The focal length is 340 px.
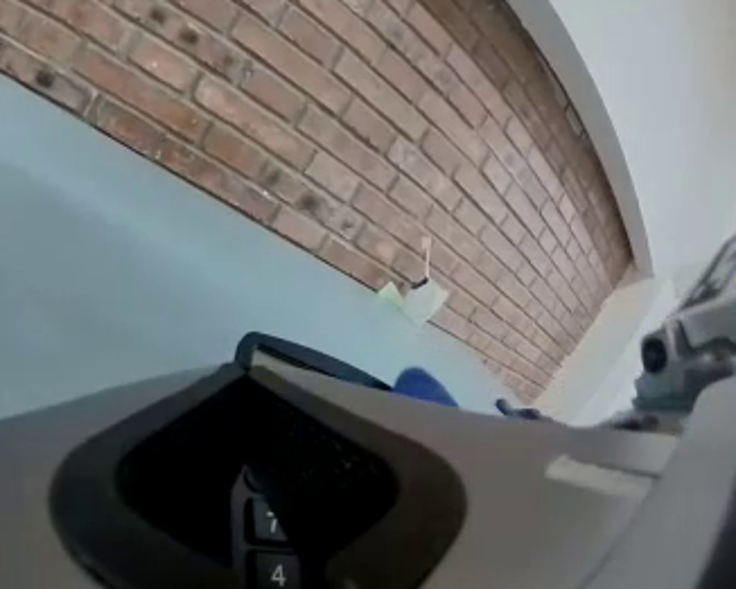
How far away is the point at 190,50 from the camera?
373 mm

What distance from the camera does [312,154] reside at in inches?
22.10

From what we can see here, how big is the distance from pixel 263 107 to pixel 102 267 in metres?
0.419

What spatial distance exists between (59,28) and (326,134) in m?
0.483

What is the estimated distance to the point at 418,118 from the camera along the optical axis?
634mm

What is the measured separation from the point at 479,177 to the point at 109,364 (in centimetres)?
81.5

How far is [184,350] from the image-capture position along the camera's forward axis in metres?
0.187

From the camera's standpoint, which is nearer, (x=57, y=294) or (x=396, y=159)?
(x=57, y=294)

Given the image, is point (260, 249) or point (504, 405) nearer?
point (260, 249)

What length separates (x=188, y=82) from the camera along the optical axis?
39.6 centimetres

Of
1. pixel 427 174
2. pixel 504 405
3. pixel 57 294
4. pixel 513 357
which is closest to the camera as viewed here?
pixel 57 294

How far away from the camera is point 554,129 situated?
85.7 cm

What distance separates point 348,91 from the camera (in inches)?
21.11

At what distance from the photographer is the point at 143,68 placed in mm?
350

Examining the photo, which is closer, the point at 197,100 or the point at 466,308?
the point at 197,100

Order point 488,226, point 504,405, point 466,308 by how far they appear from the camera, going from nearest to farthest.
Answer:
1. point 504,405
2. point 488,226
3. point 466,308

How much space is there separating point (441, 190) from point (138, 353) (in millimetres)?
703

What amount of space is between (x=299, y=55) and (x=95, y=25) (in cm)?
33.5

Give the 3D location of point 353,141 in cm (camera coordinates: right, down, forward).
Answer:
(-1.5, -27.5, 58.8)

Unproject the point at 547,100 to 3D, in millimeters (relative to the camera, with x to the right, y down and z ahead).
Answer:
(492, -453, 798)

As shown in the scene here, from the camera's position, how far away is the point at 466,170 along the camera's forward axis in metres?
0.757

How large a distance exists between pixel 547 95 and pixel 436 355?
27.34 inches

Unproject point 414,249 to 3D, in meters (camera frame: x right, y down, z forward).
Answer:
(0.104, -0.098, 0.789)
